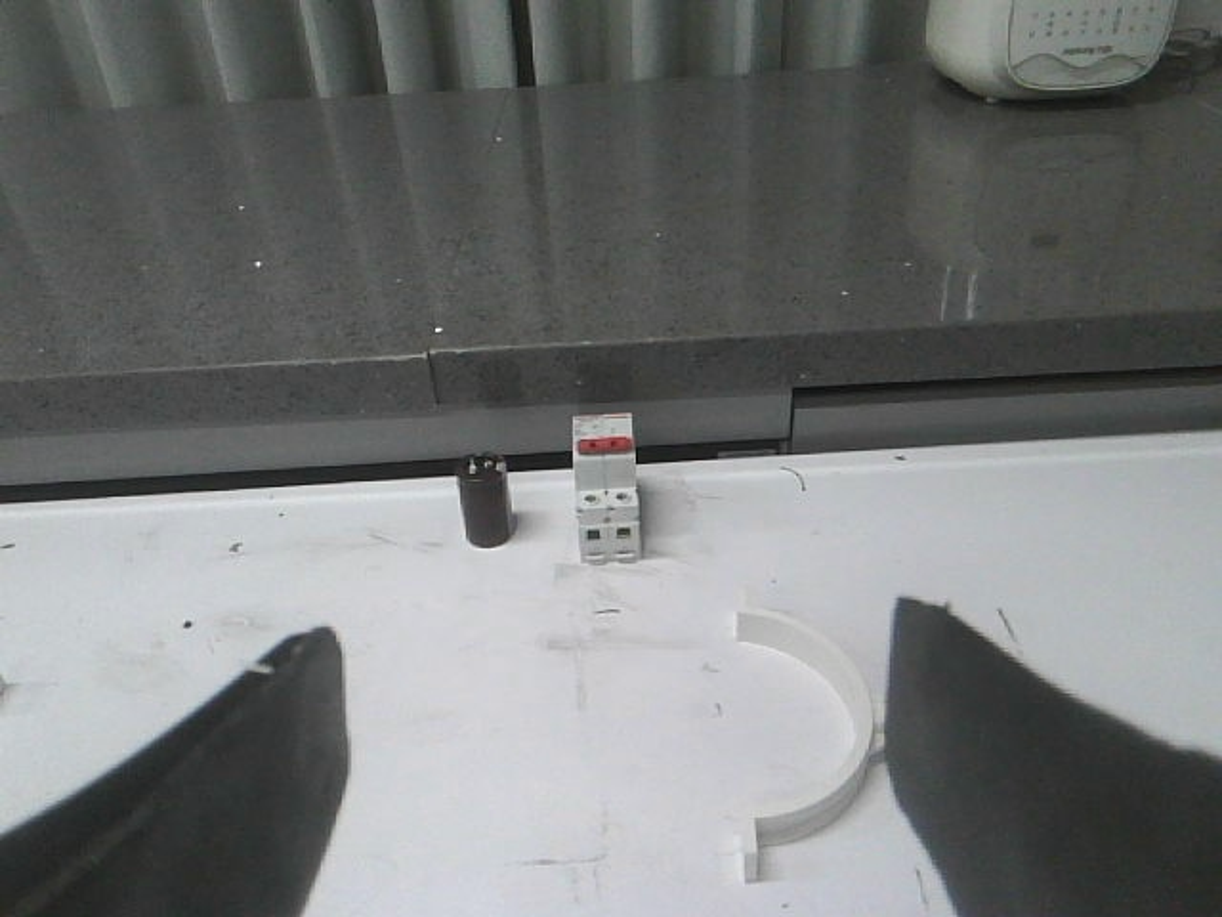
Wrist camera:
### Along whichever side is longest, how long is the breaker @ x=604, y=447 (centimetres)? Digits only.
8.5

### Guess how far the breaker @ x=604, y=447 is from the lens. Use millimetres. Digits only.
521

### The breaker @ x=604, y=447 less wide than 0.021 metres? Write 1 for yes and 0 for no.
0

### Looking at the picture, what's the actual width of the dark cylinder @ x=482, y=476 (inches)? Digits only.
1.1

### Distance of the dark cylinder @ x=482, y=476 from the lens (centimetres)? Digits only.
53.8

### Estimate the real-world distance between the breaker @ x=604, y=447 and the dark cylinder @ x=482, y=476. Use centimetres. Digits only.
7.4

